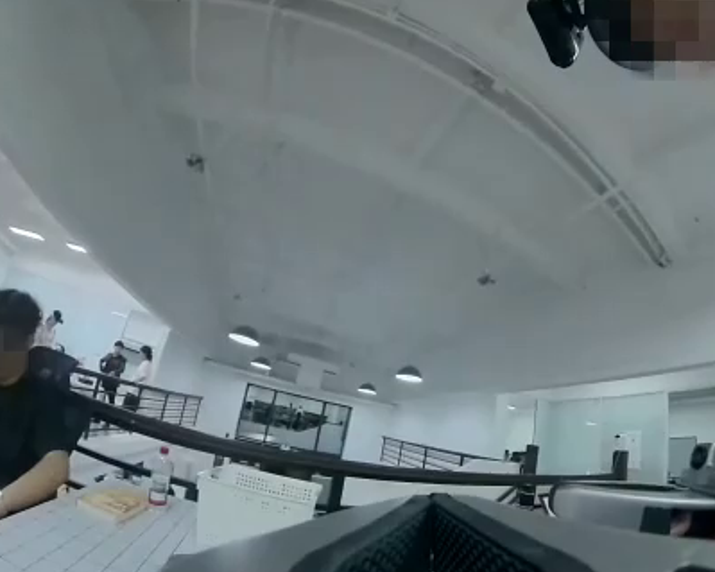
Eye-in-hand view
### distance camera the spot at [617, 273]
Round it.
About 99 in.

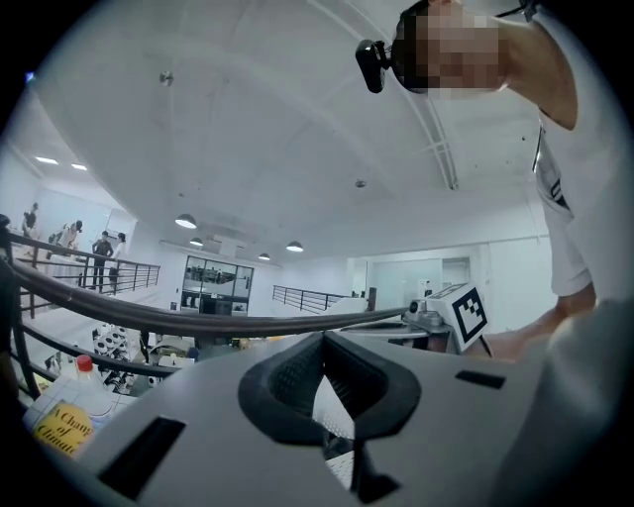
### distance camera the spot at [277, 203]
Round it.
About 162 in.

